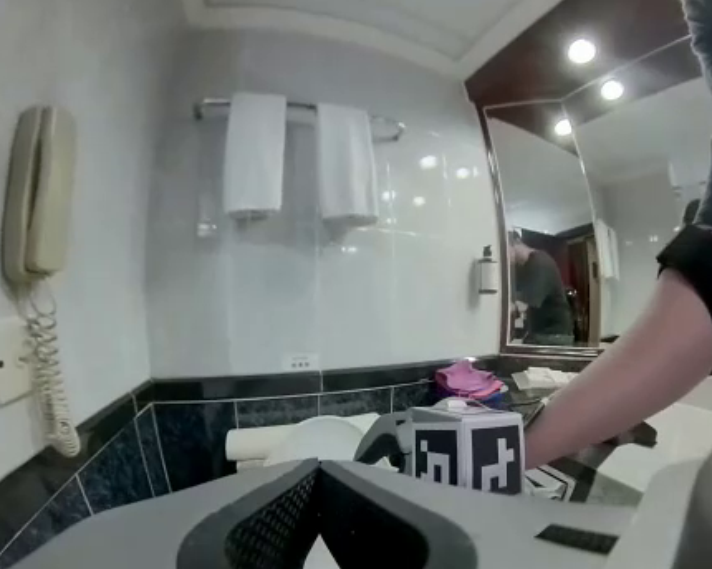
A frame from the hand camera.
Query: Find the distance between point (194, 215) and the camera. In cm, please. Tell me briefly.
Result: It's roughly 56.9 centimeters from the lens.
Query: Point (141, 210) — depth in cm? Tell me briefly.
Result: The camera is 49.7 centimeters from point (141, 210).
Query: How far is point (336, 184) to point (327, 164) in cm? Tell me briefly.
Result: The distance is about 6.5 centimeters.
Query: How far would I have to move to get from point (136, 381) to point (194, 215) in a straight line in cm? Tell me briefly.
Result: Looks like 43.6 centimeters.
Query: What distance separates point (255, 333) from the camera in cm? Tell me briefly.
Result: Somewhere near 59.7 centimeters.
